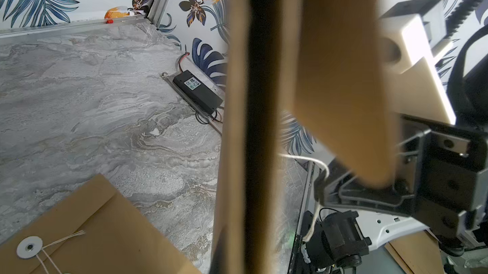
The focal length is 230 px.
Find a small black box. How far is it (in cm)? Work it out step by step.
Pixel: (186, 81)
Endpoints: (178, 74), (216, 108)
Size in pixels = sqrt((216 - 178)^2 + (108 - 74)^2) = 51 px
Physical size ≈ 13.9 cm
Depth = focal length * physical size / size in pixels = 230 * 13.9 / 51 = 62.7 cm
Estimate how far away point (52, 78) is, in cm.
44.3
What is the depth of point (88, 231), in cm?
33.0
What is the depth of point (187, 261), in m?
0.380
